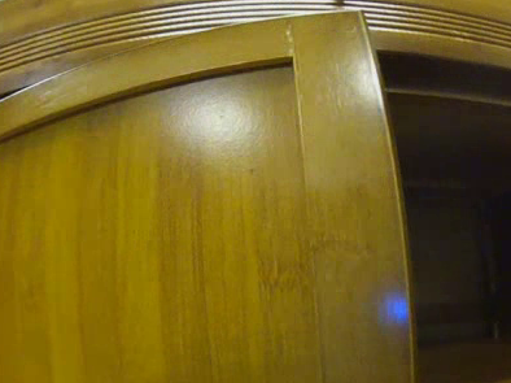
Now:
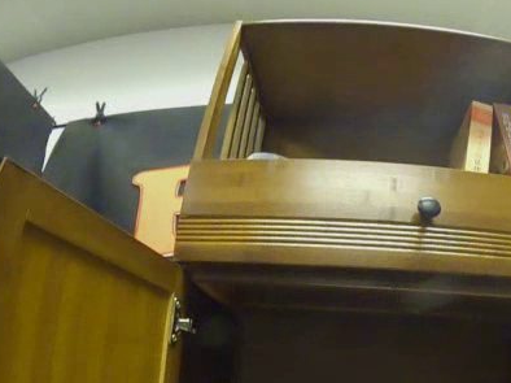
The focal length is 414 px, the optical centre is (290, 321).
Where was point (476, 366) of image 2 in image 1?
[440, 257]
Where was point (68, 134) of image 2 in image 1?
out of view
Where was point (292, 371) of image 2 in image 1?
hidden
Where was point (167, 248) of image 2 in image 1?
hidden
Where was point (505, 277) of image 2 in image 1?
[496, 70]
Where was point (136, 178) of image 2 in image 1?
out of view
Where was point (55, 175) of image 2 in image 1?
out of view
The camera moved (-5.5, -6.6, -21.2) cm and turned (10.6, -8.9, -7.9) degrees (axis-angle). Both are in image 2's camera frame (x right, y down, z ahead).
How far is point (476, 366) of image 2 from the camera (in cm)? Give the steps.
Match in image 1: (440, 257)
Lens distortion: too large to triangulate
Depth ≈ 72.7 cm
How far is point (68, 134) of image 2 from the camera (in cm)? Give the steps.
Match in image 1: out of view, so can't triangulate
Depth ≈ 107.8 cm
